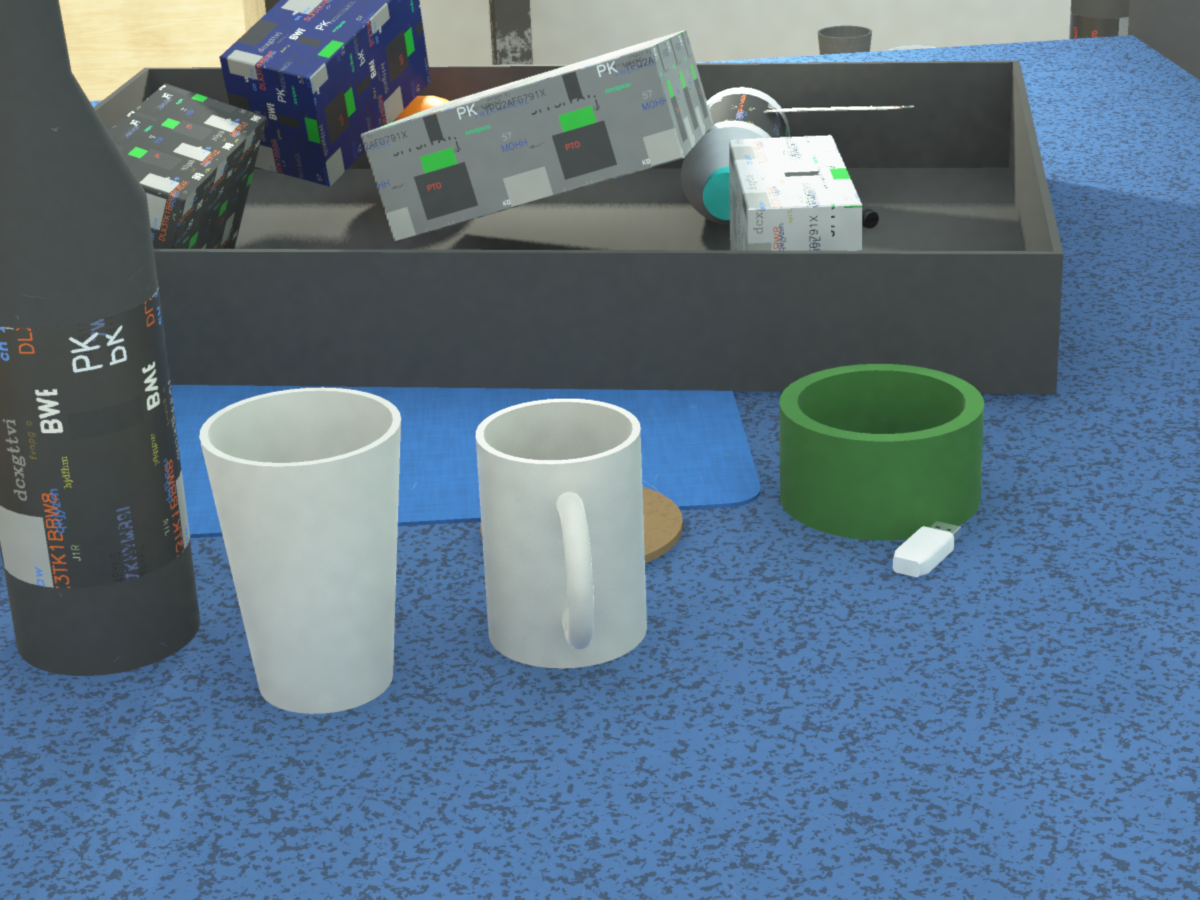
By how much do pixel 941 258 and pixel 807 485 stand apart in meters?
0.176

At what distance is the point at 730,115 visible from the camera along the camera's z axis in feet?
4.497

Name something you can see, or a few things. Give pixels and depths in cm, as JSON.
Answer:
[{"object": "cup", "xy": [311, 539], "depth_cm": 80.7}, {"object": "USB stick", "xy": [925, 549], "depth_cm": 93.4}]

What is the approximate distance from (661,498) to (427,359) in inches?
7.76

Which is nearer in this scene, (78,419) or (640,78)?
(78,419)

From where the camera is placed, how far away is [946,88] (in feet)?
4.753

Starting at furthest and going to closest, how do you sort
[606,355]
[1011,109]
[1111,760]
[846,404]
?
[1011,109]
[606,355]
[846,404]
[1111,760]

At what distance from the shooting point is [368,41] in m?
1.350

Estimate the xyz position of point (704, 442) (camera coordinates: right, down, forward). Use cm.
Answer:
(5.1, -0.4, 106.8)

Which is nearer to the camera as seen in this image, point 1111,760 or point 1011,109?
point 1111,760

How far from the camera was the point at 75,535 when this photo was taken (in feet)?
2.803

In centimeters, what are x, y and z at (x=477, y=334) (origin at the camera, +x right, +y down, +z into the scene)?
(-6.4, -6.0, 113.2)

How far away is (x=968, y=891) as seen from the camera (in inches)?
28.45

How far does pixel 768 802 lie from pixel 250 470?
0.223m

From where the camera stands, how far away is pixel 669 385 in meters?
1.131

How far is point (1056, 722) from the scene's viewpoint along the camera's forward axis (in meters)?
0.819

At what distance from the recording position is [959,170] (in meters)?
1.464

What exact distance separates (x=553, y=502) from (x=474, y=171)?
1.200ft
